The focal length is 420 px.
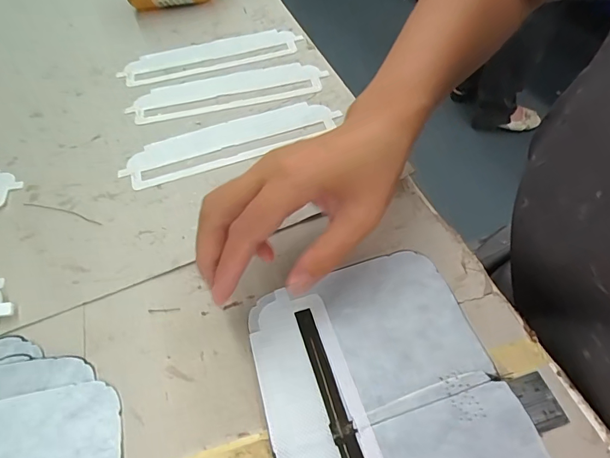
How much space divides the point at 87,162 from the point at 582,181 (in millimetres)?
363

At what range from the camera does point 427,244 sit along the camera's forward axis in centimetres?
29.7

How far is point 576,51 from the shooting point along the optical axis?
121.8 cm

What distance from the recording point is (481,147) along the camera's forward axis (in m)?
1.346

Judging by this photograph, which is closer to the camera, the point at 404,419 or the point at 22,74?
the point at 404,419

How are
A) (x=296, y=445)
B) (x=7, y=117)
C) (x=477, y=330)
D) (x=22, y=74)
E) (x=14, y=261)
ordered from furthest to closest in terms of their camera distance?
(x=22, y=74) → (x=7, y=117) → (x=14, y=261) → (x=477, y=330) → (x=296, y=445)

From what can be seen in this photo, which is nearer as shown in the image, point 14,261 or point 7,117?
point 14,261

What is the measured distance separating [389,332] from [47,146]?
0.336m

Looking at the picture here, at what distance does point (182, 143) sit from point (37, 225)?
13.0 centimetres

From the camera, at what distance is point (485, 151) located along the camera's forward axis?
135.6cm

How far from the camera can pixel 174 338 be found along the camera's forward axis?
27.3 centimetres

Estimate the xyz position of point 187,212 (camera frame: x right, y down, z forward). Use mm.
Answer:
(-91, -13, 327)

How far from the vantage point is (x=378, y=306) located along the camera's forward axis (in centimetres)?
27.5

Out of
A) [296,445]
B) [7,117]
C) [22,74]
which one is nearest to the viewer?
[296,445]

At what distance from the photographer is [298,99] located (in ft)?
1.288

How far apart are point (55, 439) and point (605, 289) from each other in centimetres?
30.6

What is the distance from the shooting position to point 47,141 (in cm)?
38.5

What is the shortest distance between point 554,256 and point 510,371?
0.236 ft

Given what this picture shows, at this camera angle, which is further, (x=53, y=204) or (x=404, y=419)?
(x=53, y=204)

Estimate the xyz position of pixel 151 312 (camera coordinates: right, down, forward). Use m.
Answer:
(-0.102, 0.056, 0.283)

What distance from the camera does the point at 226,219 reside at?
0.232 m

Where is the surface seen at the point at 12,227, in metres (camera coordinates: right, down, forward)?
(-0.229, -0.001, 0.332)

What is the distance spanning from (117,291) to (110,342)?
37mm
